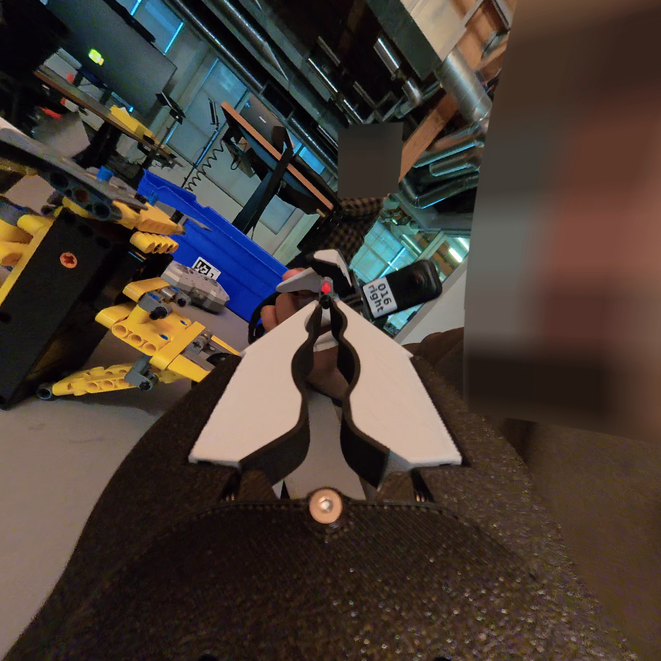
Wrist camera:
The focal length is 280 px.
What's the distance to the grey table seen at <71, 465> from the camera position? Round it.
=> 14 centimeters
farther from camera: the spot at pixel <624, 463> or the spot at pixel <40, 111>?
=> The spot at pixel <40, 111>
From this vantage point, how far off is the spot at pixel <198, 209>? Round it.
=> 60 centimeters
Determine whether the spot at pixel <380, 341> is located at a distance greater than 6 centimeters from the camera.
=> Yes
Between the spot at pixel <167, 338> and the spot at pixel <453, 262>, which is further from where the shot was taken?
=> The spot at pixel <453, 262>
